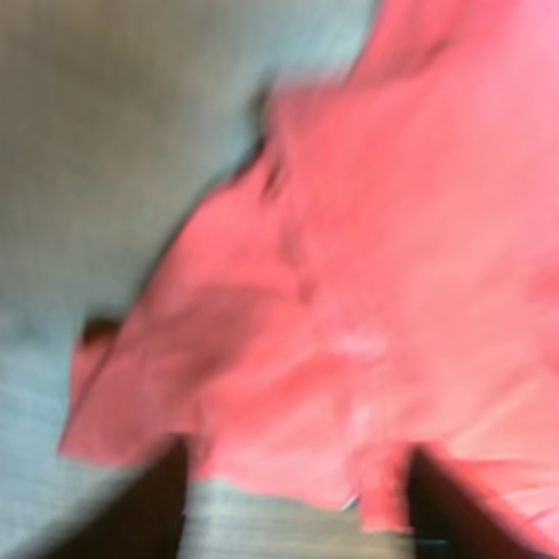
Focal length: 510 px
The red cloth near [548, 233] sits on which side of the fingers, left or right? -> right
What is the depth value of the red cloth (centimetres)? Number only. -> 20.8
